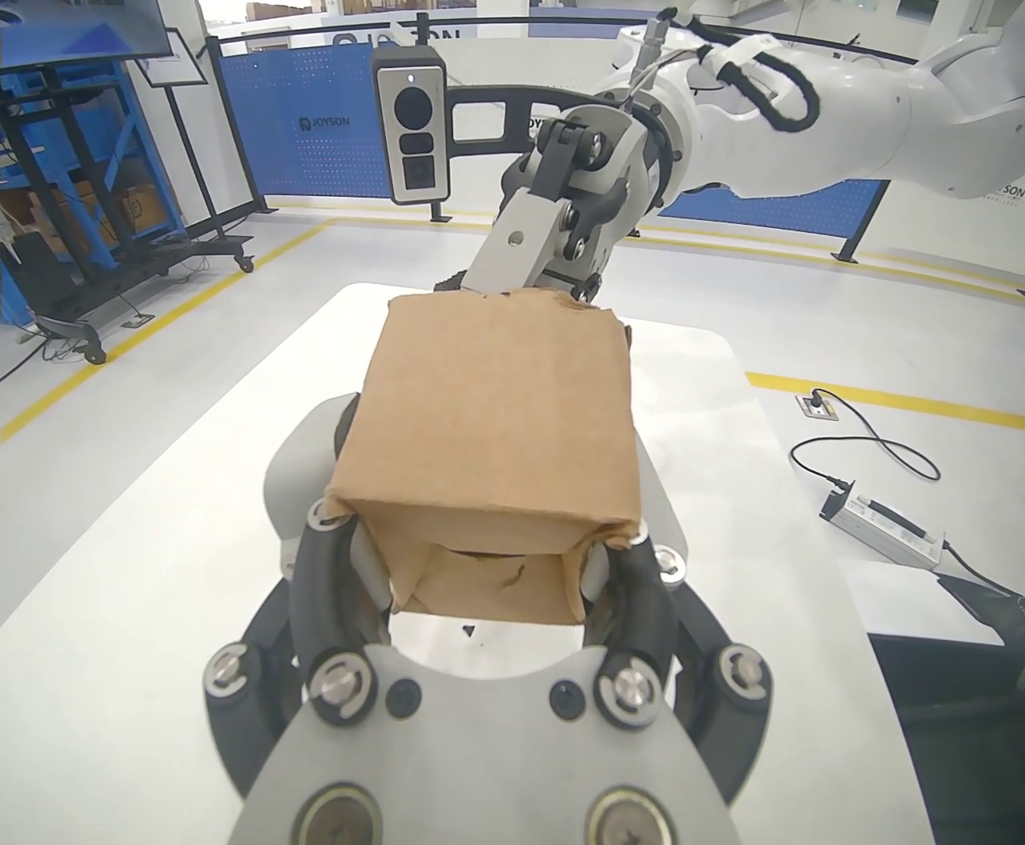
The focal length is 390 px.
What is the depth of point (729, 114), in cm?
21.3
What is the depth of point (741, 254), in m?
2.475
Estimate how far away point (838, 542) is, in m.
0.974
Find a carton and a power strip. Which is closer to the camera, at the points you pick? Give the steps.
Carton: at (488, 418), depth ≈ 9.7 cm
Power strip: at (882, 523), depth ≈ 93.6 cm
Comparison: 9.7 < 93.6
Answer: carton
